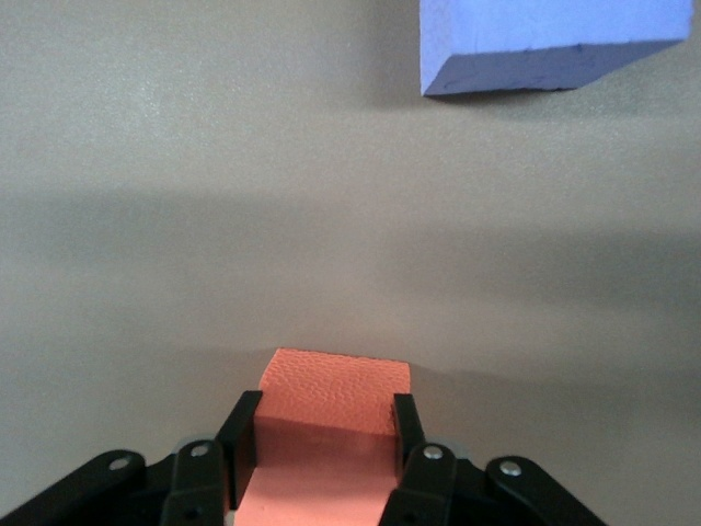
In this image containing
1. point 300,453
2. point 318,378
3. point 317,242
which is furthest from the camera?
point 317,242

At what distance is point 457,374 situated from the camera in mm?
191

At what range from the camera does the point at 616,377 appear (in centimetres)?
18.6

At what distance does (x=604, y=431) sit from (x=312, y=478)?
0.14 m

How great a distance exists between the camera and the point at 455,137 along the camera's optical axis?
17.0 cm

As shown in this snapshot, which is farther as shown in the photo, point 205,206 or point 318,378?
point 205,206

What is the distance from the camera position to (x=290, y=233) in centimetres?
18.3

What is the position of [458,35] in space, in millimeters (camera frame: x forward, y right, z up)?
(111, 27, 61)

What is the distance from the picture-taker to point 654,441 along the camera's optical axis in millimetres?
191

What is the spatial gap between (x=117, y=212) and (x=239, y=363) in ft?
0.28

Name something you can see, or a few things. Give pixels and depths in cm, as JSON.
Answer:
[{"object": "orange block", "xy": [329, 423], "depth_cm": 13.5}]

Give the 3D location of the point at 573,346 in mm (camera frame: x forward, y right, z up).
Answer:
(184, 96, -35)

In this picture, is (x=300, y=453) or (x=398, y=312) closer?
(x=300, y=453)

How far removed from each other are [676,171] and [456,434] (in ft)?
0.47

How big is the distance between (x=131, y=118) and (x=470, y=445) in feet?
0.69

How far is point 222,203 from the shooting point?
0.18 metres

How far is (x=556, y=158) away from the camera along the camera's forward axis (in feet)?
0.55

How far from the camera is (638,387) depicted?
0.19 metres
